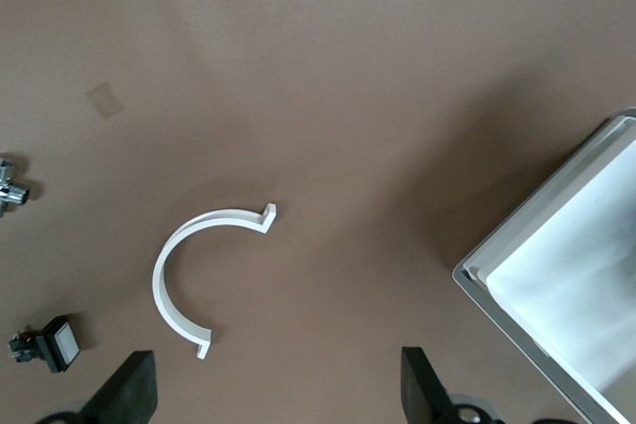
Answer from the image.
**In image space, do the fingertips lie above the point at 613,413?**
yes

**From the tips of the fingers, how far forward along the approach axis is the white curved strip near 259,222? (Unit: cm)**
27.1 cm

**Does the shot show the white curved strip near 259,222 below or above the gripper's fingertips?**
above

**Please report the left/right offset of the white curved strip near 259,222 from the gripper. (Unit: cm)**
left 4.0 cm

